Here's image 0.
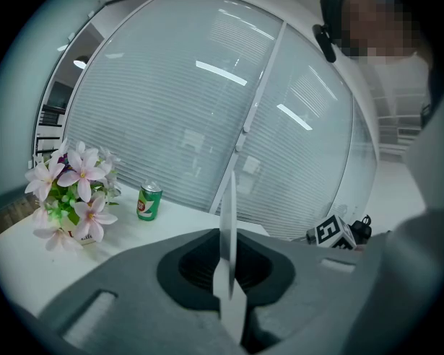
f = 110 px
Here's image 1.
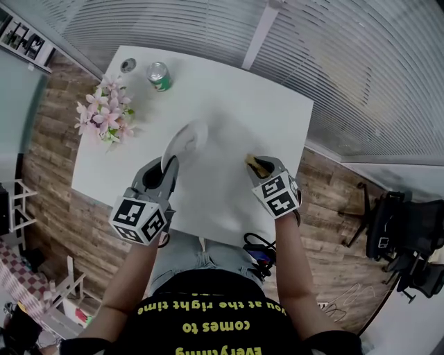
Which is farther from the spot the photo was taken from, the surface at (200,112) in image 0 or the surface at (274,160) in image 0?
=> The surface at (274,160) in image 0.
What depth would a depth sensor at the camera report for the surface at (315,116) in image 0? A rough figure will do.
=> 56 centimetres.
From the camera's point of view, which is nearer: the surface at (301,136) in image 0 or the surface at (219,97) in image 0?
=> The surface at (219,97) in image 0.
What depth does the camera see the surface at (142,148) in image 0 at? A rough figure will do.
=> 43 centimetres.
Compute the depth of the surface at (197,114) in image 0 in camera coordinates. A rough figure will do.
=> 45 centimetres.
